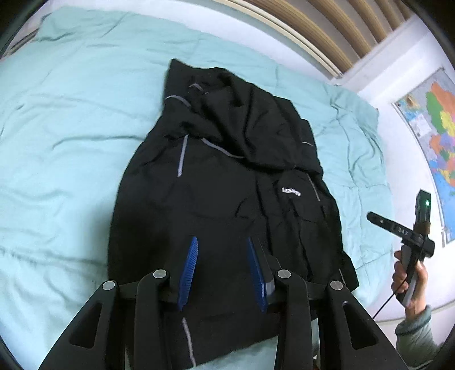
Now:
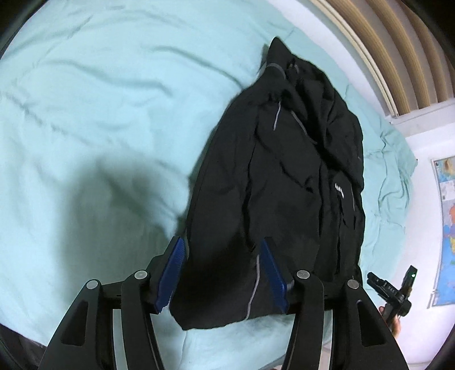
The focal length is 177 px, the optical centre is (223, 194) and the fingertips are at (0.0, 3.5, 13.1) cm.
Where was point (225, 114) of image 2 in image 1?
[120, 189]
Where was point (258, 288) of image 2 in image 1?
[194, 342]
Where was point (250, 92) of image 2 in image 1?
[145, 145]
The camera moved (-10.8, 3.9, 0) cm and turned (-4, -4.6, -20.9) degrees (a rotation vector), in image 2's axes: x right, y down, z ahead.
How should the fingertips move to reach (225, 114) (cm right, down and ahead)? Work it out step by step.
In image 1: (120, 189)
Lens distortion: too large to triangulate
Depth by eye ~ 20.5 cm
Right of the camera ~ 0.2 cm
Down from the camera ~ -10.0 cm
From the fingertips = (right, down, depth) - fingertips = (0.2, -10.0, 20.5) - (0.0, 3.5, 13.1) = (0.2, -13.5, 7.4) cm
Between the fingers? no
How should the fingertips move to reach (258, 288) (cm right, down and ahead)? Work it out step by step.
In image 1: (194, 342)
Lens distortion: too large to triangulate
Depth by eye ~ 15.7 cm
Right of the camera ~ 3.4 cm
Down from the camera ~ 9.4 cm
From the fingertips = (right, down, depth) - fingertips = (3.4, 9.4, 15.7) - (0.0, 3.5, 13.1) = (3.4, 5.9, 2.6) cm
Between the fingers? no
